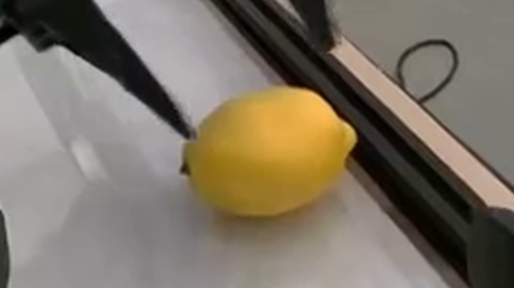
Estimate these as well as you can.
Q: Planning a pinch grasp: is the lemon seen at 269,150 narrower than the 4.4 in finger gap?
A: Yes.
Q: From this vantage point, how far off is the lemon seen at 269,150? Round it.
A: About 11 in.
